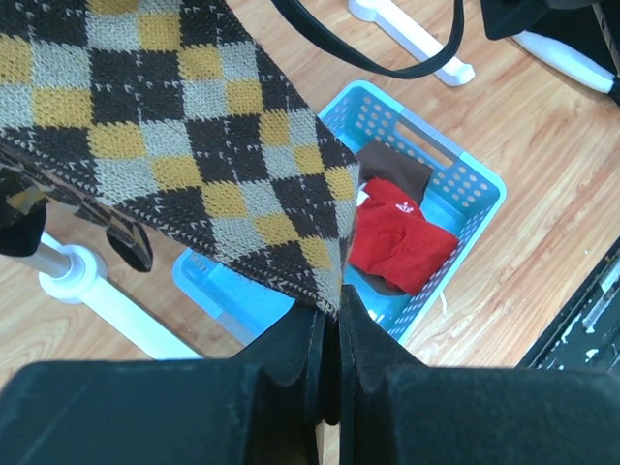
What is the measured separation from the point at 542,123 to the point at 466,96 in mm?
111

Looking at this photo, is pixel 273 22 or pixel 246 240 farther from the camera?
pixel 273 22

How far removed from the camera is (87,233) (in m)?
0.478

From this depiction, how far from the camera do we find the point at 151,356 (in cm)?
43.1

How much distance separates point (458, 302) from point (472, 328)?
3.3cm

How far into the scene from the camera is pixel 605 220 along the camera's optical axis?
0.520 metres

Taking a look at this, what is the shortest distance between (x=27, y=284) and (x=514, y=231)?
56.3 cm

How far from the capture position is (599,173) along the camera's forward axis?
1.775ft

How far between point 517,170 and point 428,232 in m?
0.205

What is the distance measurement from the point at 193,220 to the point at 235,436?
0.285 ft

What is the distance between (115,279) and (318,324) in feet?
1.385

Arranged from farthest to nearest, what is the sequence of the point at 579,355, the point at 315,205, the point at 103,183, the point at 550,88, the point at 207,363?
the point at 550,88 > the point at 579,355 > the point at 315,205 > the point at 103,183 > the point at 207,363

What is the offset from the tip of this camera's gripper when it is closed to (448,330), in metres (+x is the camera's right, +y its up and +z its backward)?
(0.150, -0.092, -0.317)

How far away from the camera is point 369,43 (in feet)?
1.919

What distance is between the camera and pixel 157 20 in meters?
0.118

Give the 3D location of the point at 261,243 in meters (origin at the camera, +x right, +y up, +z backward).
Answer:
(-0.013, -0.003, -0.117)

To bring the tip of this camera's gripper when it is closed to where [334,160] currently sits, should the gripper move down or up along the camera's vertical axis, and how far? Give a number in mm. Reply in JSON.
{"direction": "up", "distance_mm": 45}

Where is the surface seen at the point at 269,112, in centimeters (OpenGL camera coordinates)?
(-1.3, 3.8, -13.3)

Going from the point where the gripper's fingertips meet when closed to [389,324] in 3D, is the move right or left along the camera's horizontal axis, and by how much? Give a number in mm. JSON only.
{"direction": "right", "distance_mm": 80}

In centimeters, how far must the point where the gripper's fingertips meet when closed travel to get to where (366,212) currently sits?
27.4

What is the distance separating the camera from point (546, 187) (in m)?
0.530

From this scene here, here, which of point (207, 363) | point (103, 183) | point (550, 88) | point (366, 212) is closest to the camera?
point (207, 363)

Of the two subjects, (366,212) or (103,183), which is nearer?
(103,183)

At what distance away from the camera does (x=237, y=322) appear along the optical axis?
44.2 cm

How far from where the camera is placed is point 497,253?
19.61 inches

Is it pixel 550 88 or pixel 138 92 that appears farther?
pixel 550 88

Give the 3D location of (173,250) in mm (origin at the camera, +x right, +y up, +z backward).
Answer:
(-153, -20, -479)
